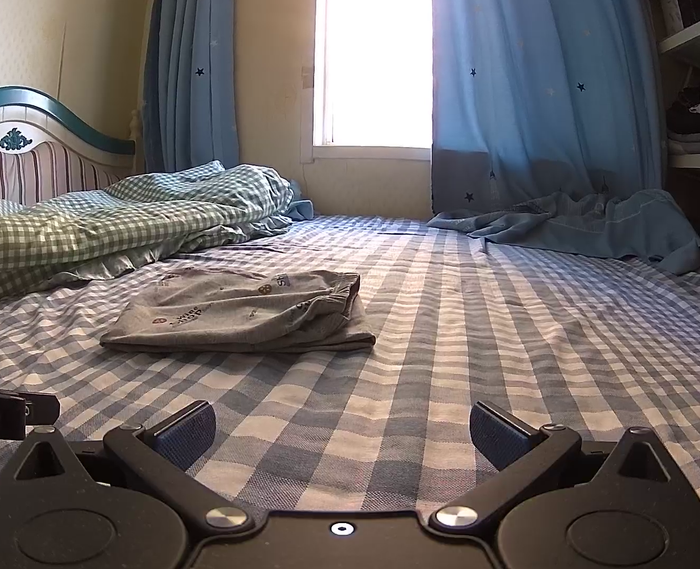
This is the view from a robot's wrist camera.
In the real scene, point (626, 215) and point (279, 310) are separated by 121.7 cm, point to point.
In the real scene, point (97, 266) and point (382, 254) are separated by 59.0 cm, point to point.
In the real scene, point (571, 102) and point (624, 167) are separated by 32.4 cm, point to point.
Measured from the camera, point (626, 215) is 106.0 cm away.
